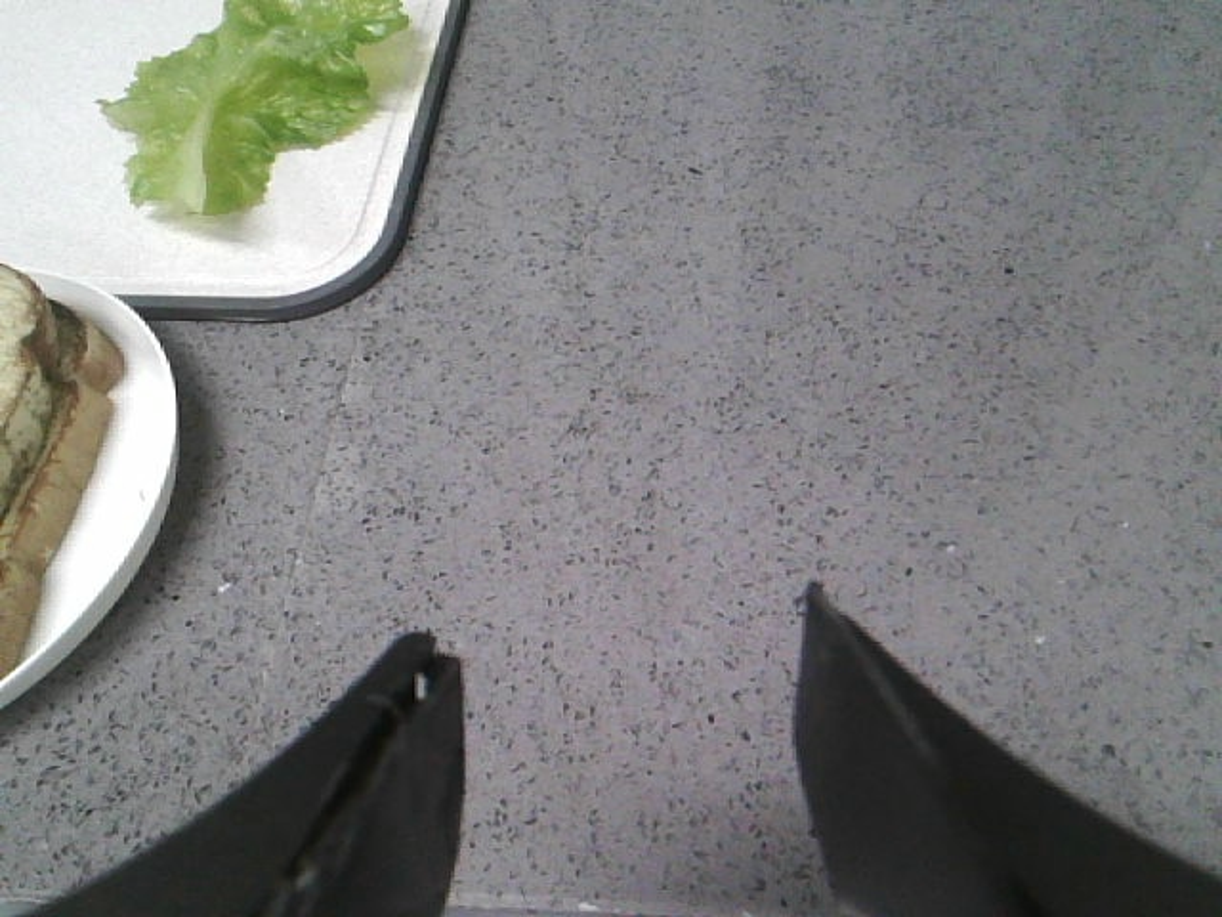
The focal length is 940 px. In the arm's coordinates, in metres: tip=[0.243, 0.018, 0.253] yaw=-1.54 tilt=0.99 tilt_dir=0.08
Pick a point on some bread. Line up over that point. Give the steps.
Bread: pixel (62, 367)
Going straight down, the gripper lands at: (675, 914)
Gap right in the image ≈ -0.192 m
Gap up in the image ≈ 0.161 m
Image right, in the arm's axes = (cos(yaw), sin(yaw)) = (cos(-1.54), sin(-1.54)) = (0.031, -1.000)
Image up, in the arm's axes = (-sin(yaw), cos(yaw)) = (1.000, 0.031)
Move = gap right × image right + gap up × image up = -0.192 × (0.031, -1.000) + 0.161 × (1.000, 0.031) = (0.155, 0.197) m
New position = tip + move = (0.243, 0.018) + (0.155, 0.197) = (0.398, 0.215) m
Length of the move = √(0.155² + 0.197²) = 0.251 m
Lined up before the move (within 0.02 m)? 0.251 ≥ 0.02, so no
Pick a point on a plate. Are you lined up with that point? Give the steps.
Plate: pixel (121, 514)
Going straight down, the gripper lands at: (675, 914)
Gap right in the image ≈ -0.170 m
Gap up in the image ≈ 0.116 m
Image right, in the arm's axes = (cos(yaw), sin(yaw)) = (cos(-1.54), sin(-1.54)) = (0.031, -1.000)
Image up, in the arm's axes = (-sin(yaw), cos(yaw)) = (1.000, 0.031)
Move = gap right × image right + gap up × image up = -0.170 × (0.031, -1.000) + 0.116 × (1.000, 0.031) = (0.111, 0.174) m
New position = tip + move = (0.243, 0.018) + (0.111, 0.174) = (0.354, 0.192) m
Length of the move = √(0.111² + 0.174²) = 0.206 m
Lined up (within 0.02 m)? 0.206 ≥ 0.02, so no
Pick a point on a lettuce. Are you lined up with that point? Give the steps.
Lettuce: pixel (273, 81)
Going straight down, the gripper lands at: (675, 914)
Gap right in the image ≈ -0.151 m
Gap up in the image ≈ 0.314 m
Image right, in the arm's axes = (cos(yaw), sin(yaw)) = (cos(-1.54), sin(-1.54)) = (0.031, -1.000)
Image up, in the arm's axes = (-sin(yaw), cos(yaw)) = (1.000, 0.031)
Move = gap right × image right + gap up × image up = -0.151 × (0.031, -1.000) + 0.314 × (1.000, 0.031) = (0.309, 0.161) m
New position = tip + move = (0.243, 0.018) + (0.309, 0.161) = (0.552, 0.179) m
Length of the move = √(0.309² + 0.161²) = 0.348 m
Lined up (within 0.02 m)? 0.348 ≥ 0.02, so no
